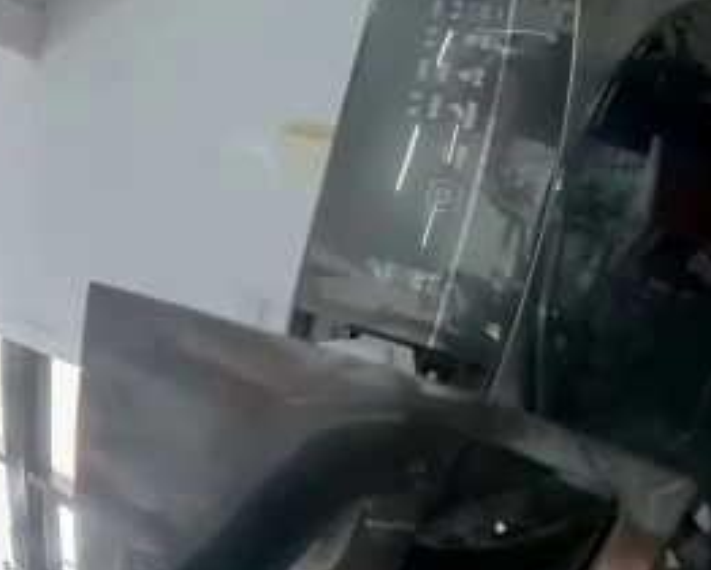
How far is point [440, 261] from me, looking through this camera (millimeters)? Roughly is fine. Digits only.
246

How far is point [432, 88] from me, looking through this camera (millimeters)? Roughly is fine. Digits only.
260

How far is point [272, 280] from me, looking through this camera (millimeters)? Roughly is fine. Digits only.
1134

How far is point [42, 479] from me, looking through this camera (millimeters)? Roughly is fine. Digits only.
1728

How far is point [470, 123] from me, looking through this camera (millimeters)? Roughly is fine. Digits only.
252

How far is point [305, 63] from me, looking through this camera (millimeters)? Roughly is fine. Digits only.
1114

